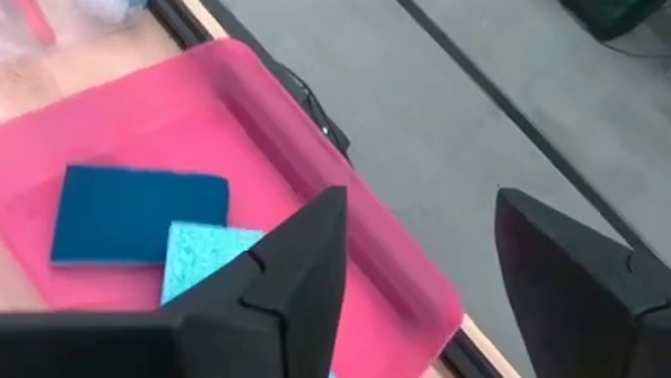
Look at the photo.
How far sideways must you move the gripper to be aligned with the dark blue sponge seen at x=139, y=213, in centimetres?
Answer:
left 16.3 cm
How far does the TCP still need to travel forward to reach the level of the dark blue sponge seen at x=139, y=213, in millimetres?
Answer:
192 mm
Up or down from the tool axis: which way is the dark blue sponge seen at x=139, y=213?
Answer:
down
